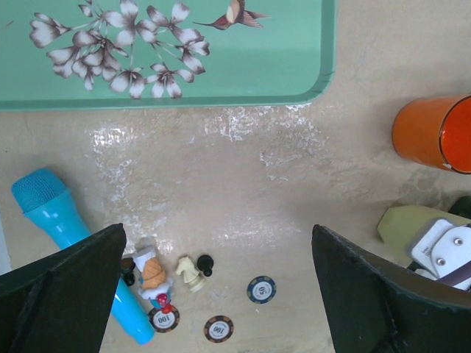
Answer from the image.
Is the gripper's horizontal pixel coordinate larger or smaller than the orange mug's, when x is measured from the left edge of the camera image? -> Smaller.
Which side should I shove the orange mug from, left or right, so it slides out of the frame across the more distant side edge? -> Right.
